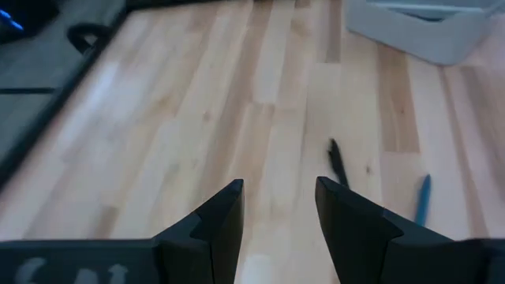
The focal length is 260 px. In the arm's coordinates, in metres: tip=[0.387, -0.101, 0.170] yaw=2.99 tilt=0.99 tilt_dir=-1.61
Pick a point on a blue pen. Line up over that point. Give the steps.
Blue pen: at (423, 201)
Spot straight below the gripper: (297, 268)
Offset right in the picture ≈ 0.132 m
Offset up in the picture ≈ 0.055 m
Picture right, in the arm's axes = (cos(yaw), sin(yaw)) = (cos(2.99), sin(2.99)) = (-0.989, 0.151)
Picture up, in the arm's axes = (-sin(yaw), cos(yaw)) = (-0.151, -0.989)
Move = offset right * picture right + offset up * picture up = 0.132 * (-0.989, 0.151) + 0.055 * (-0.151, -0.989) = (-0.139, -0.034) m
Target = tip + move = (0.387, -0.101) + (-0.139, -0.034) = (0.248, -0.135) m
Length of the move = sqrt((-0.139)^2 + (-0.034)^2) = 0.143 m
Lined up to begin with (within 0.02 m)? 0.143 >= 0.02, so no
